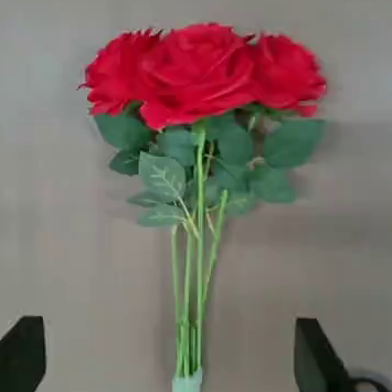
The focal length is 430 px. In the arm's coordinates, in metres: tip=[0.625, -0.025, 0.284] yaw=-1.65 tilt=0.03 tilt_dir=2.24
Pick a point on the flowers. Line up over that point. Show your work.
Flowers: at (199, 74)
Where the gripper would land: (196, 198)
Error right in the picture ≈ 0.005 m
Error up in the picture ≈ 0.109 m
Picture right, in the arm's axes = (cos(yaw), sin(yaw)) = (cos(-1.65), sin(-1.65)) = (-0.079, -0.997)
Picture up, in the arm's axes = (-sin(yaw), cos(yaw)) = (0.997, -0.079)
Move = error right · picture right + error up · picture up = 0.005 · (-0.079, -0.997) + 0.109 · (0.997, -0.079) = (0.108, -0.014) m
New position = tip + move = (0.625, -0.025) + (0.108, -0.014) = (0.733, -0.039) m
Distance to move = √(0.108² + (-0.014)²) = 0.109 m
Lined up already (within 0.02 m)? 0.109 ≥ 0.02, so no
